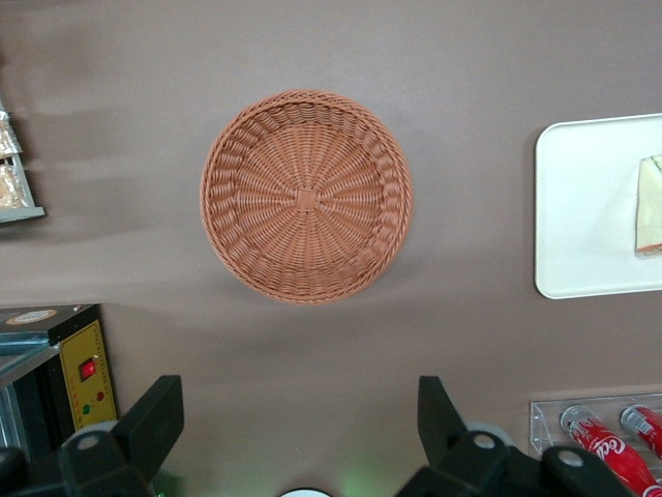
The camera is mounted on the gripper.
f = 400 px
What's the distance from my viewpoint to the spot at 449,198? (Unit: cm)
The picture puts the spot at 449,198 at a depth of 60 cm.
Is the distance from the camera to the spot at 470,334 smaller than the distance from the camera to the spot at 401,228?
nope
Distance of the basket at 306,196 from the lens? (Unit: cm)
As far as I can tell, the basket at 306,196 is 59 cm from the camera.
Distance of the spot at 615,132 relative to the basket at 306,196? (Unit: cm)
The basket at 306,196 and the spot at 615,132 sit about 46 cm from each other.
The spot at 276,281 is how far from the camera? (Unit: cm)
From the viewpoint of this photo, the spot at 276,281 is 60 cm away.
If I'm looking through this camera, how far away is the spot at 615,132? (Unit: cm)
In camera coordinates, the spot at 615,132 has a depth of 58 cm.
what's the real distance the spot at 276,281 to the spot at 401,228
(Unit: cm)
A string stretched from the spot at 276,281 to the spot at 401,228 would measure 20 cm.
